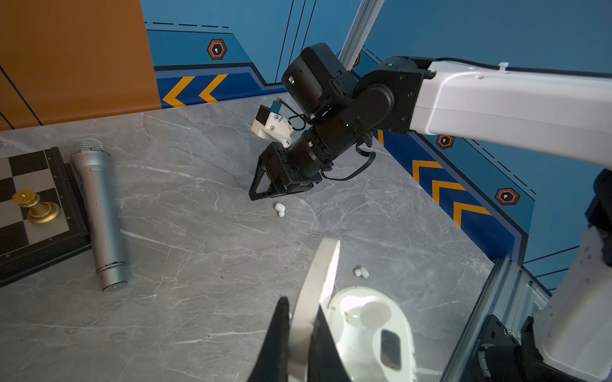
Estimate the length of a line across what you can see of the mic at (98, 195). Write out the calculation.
True size ≈ 22.6 cm
Endpoints: (85, 138), (120, 283)
Size in the image = √((120 - 85)² + (283 - 138)²) = 149 px
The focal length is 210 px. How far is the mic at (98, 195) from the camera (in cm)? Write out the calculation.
Distance from the camera = focal length · true size / size in the image = 210 · 22.6 / 149 = 31.9 cm
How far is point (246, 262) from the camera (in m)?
0.362
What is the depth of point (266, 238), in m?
0.395
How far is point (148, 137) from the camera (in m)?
0.436
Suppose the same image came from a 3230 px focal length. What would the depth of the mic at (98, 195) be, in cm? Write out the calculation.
Distance from the camera = focal length · true size / size in the image = 3230 · 22.6 / 149 = 489.9 cm
